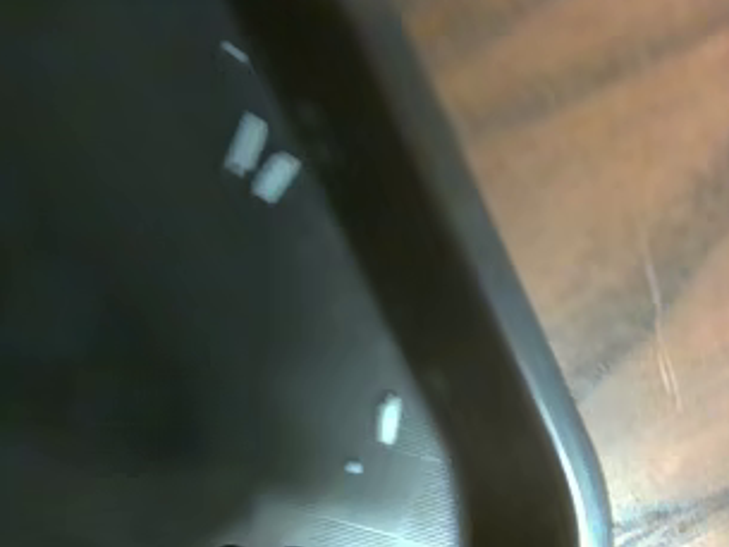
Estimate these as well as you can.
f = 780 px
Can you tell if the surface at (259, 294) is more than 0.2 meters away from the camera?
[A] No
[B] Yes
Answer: A
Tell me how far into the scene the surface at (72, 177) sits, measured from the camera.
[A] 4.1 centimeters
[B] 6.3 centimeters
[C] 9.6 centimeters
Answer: C
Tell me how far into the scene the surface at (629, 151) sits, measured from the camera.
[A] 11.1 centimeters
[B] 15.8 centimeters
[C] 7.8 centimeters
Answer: A
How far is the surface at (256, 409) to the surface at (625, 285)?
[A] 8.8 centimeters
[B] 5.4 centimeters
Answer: B
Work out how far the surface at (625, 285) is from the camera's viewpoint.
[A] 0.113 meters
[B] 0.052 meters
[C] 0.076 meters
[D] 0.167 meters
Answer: A
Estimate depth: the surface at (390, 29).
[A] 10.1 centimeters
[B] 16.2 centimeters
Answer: A
